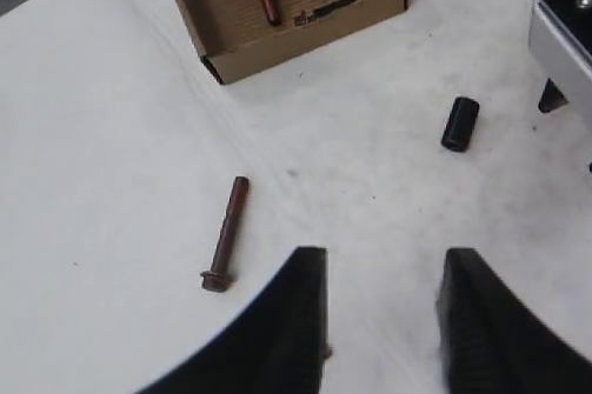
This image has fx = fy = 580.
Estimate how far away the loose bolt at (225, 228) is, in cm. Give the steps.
Physical span: about 7.2 cm
Edge pixels: (214, 290), (234, 179)
Span in the image = sqrt((234 - 214)^2 + (290 - 179)^2) = 113 px
Distance from the camera = focal length * physical span / span in the image = 580 * 7.2 / 113 = 37.0 cm
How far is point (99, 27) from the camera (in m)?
0.458
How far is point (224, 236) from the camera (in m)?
0.369
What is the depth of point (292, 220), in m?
0.378
